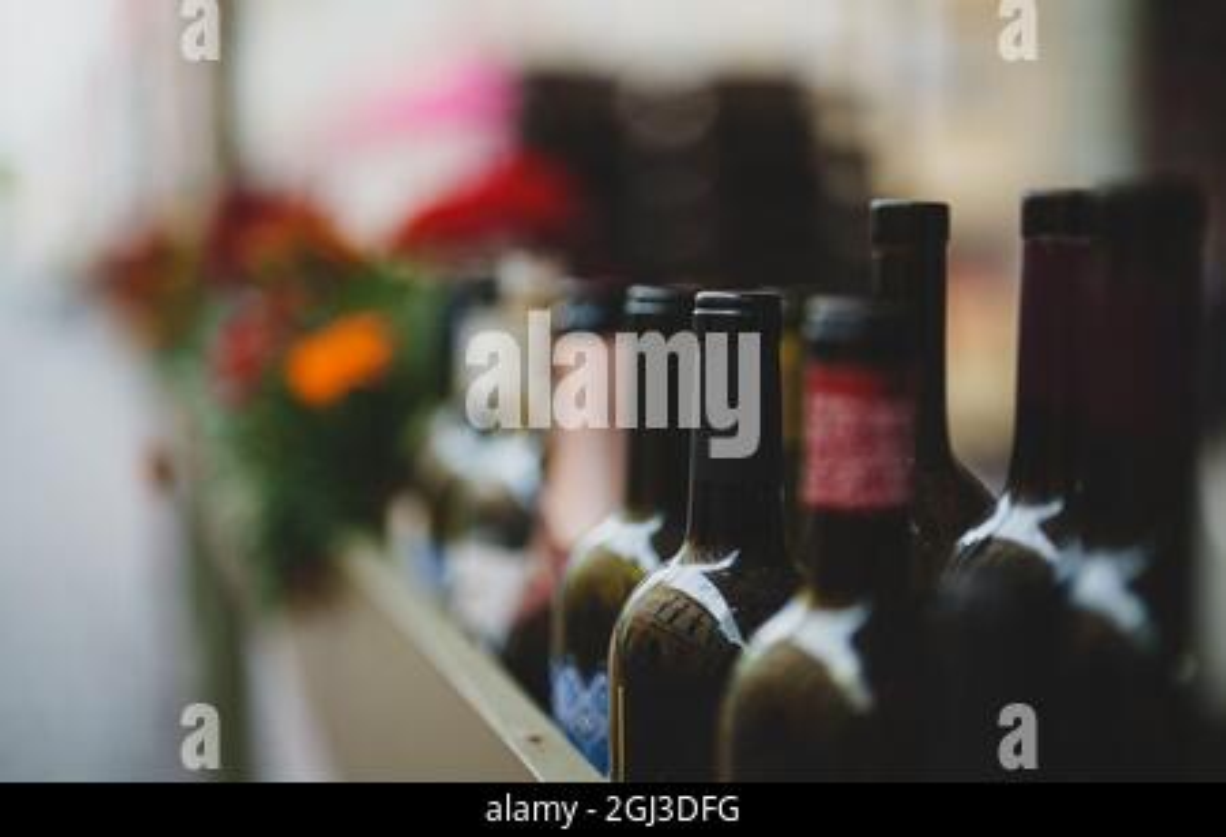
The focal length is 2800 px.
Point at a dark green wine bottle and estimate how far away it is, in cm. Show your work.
Pixel: (1025, 519)
Edges: (982, 775), (1074, 192)
Size in the image = sqrt((1074 - 982)^2 + (775 - 192)^2) = 590 px
True size: about 22.7 cm
Depth = focal length * true size / size in the image = 2800 * 22.7 / 590 = 107.7 cm
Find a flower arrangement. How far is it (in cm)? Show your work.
Pixel: (325, 410)
Edges: (276, 592), (363, 265)
Size in the image = sqrt((363 - 276)^2 + (592 - 265)^2) = 338 px
True size: about 26.8 cm
Depth = focal length * true size / size in the image = 2800 * 26.8 / 338 = 222.0 cm
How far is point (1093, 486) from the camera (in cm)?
106.6
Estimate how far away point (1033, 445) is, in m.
1.116
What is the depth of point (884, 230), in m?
1.147
